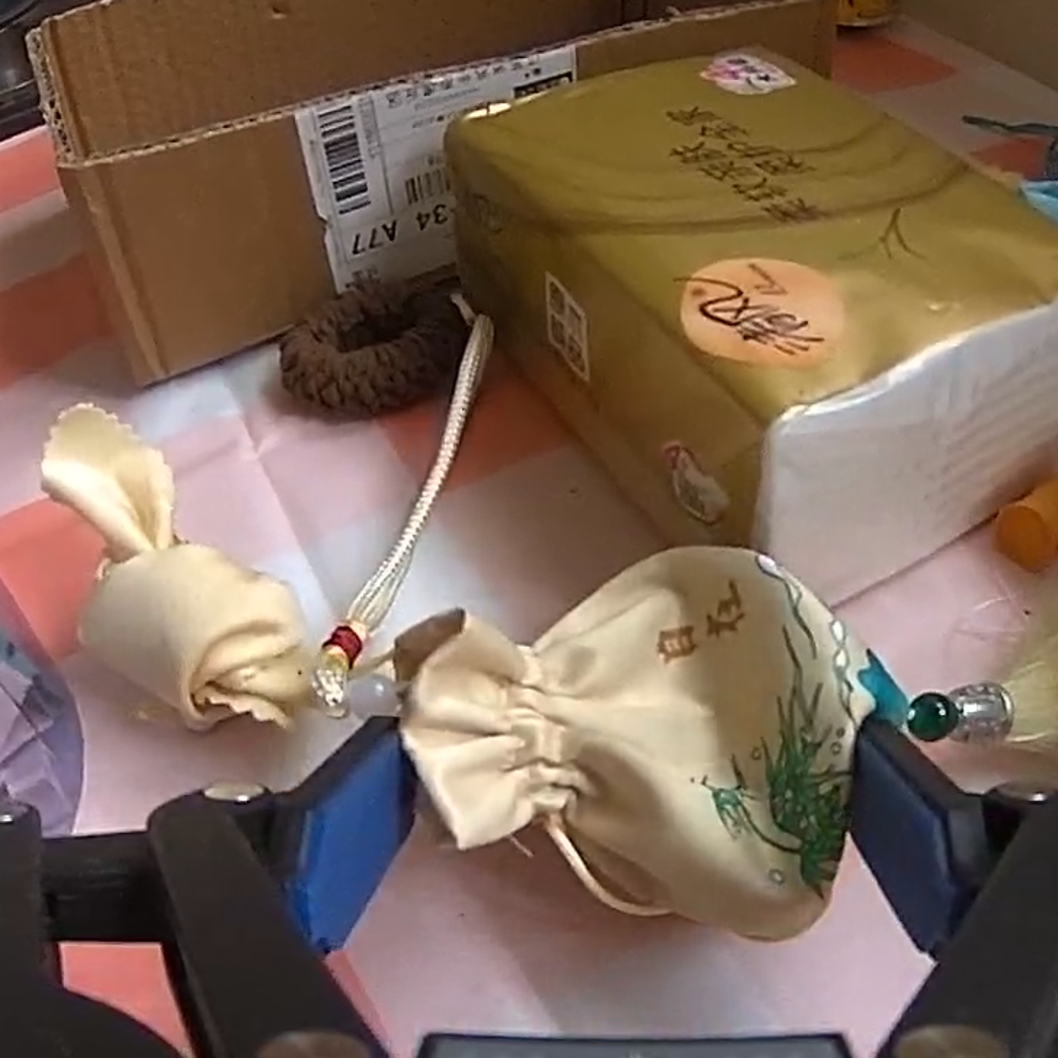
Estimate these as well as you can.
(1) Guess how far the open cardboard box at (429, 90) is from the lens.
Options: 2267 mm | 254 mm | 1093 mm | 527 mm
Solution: 254 mm
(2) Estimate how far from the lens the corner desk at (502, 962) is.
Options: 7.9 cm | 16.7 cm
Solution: 16.7 cm
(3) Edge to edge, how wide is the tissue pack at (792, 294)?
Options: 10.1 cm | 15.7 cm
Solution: 15.7 cm
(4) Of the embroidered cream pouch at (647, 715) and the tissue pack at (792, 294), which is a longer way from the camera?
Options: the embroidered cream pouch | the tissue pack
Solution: the tissue pack
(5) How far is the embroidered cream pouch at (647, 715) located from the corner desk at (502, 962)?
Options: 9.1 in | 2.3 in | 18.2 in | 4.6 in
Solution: 2.3 in
